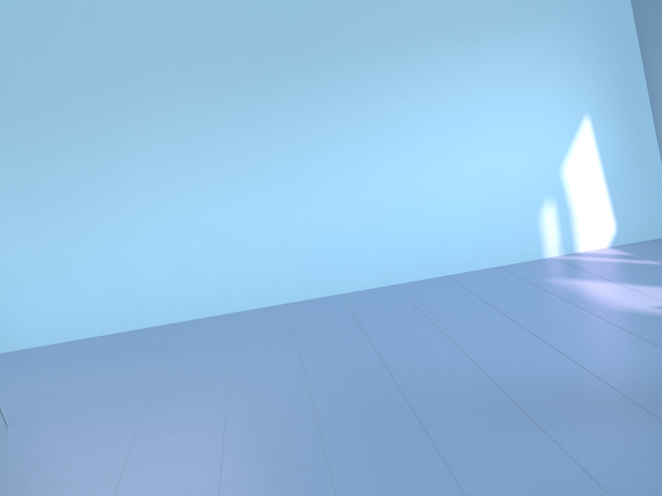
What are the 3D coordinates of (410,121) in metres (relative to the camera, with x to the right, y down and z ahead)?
(0.57, -0.91, 6.21)

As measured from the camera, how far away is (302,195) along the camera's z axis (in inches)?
244

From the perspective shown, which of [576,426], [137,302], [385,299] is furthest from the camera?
[137,302]

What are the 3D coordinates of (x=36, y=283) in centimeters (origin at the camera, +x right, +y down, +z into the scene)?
(-204, 24, 620)

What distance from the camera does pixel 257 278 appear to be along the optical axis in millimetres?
6260

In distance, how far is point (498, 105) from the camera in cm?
626

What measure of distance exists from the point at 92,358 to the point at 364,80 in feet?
8.63

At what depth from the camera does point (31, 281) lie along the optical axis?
20.3ft

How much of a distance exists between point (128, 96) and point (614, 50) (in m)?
3.55

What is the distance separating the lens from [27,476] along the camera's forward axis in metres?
3.62

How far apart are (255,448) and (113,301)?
10.0 ft

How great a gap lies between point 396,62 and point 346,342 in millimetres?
2313

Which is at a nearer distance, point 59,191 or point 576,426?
point 576,426

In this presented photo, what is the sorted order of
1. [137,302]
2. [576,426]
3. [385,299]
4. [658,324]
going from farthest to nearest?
[137,302], [385,299], [658,324], [576,426]

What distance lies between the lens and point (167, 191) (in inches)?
242

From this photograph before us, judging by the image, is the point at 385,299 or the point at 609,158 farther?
the point at 609,158

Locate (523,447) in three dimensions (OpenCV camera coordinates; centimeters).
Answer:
(66, 69, 302)

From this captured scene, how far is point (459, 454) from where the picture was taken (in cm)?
306

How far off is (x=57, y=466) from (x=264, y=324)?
7.14ft

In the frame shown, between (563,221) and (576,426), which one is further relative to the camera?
(563,221)

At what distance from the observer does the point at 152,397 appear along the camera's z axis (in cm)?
446

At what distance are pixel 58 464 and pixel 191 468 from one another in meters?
0.68

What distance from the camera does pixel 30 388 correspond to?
509cm
